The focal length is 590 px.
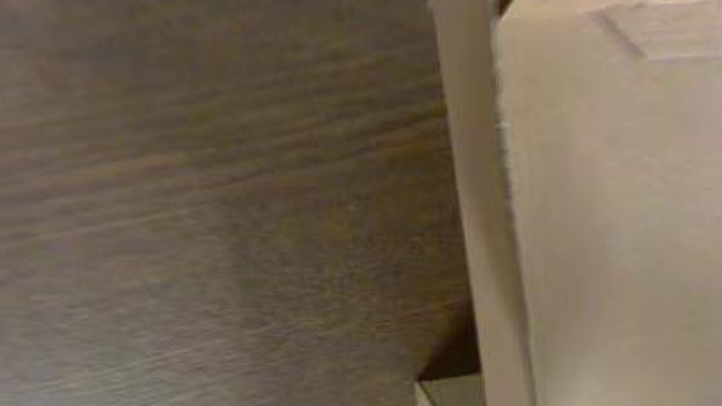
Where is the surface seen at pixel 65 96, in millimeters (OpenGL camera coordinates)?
(-106, 38, -215)

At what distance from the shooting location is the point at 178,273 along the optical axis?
0.735 feet

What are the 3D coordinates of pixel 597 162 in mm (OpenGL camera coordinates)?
(62, 11, -153)

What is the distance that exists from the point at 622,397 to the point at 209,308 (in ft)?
0.494

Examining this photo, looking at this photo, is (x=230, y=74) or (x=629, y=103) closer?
(x=629, y=103)

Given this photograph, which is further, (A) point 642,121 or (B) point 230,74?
(B) point 230,74

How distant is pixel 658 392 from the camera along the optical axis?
0.148 metres

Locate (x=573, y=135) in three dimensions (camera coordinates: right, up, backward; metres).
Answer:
(0.056, 0.018, -0.153)

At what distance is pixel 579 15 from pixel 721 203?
0.211 ft

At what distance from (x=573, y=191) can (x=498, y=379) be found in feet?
0.188

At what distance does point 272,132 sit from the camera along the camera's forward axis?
0.226 meters

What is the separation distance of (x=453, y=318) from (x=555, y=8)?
0.133 meters

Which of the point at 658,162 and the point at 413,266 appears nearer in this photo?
the point at 658,162

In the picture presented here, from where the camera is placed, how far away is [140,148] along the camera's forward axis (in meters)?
0.219

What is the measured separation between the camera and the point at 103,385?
22.3cm

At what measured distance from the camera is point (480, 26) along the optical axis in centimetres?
12.3

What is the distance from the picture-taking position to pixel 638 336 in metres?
0.149

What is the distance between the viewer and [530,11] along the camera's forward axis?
15.2cm

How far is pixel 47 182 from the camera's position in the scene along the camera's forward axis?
216mm

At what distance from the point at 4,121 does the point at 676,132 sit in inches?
8.67

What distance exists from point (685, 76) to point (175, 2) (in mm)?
171
